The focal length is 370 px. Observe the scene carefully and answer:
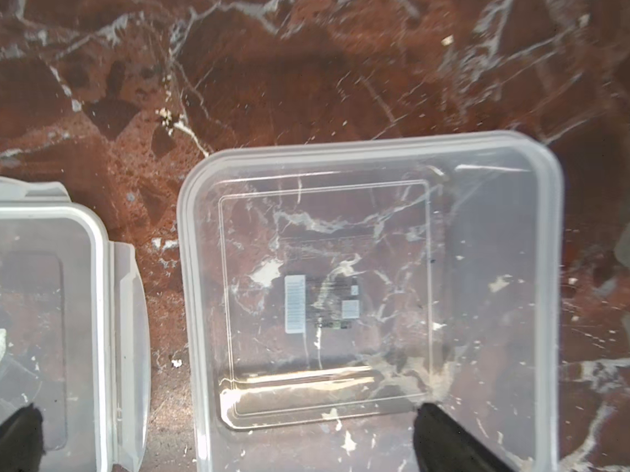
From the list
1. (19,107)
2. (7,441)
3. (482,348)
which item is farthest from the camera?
(482,348)

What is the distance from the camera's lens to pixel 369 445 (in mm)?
272

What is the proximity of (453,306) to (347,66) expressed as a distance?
0.160 metres

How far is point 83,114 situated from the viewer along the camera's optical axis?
19.0 centimetres

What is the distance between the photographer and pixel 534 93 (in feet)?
0.901

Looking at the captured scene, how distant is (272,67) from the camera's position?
22.1 centimetres

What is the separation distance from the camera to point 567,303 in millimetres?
302

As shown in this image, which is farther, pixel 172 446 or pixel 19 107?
pixel 172 446

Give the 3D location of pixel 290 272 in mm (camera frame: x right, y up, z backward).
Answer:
(-18, -21, -240)

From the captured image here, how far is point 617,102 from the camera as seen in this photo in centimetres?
29.3

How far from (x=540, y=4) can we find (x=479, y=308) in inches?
7.27

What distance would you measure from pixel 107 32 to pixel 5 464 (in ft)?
0.673

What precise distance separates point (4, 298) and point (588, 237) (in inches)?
14.98

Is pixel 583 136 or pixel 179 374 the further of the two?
pixel 583 136

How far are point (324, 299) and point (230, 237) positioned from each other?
0.236ft

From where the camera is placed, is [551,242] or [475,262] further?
[475,262]

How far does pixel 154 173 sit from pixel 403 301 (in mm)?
179

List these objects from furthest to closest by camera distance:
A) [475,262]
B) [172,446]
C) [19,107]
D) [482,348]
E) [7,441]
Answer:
[482,348] > [475,262] > [172,446] > [19,107] > [7,441]

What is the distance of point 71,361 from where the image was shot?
0.672 ft

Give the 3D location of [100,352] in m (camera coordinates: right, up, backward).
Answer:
(-0.130, -0.067, -0.205)

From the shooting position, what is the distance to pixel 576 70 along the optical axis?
11.07 inches

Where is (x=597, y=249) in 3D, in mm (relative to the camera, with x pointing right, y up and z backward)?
(183, -7, -303)

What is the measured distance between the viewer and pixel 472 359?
28.6 cm
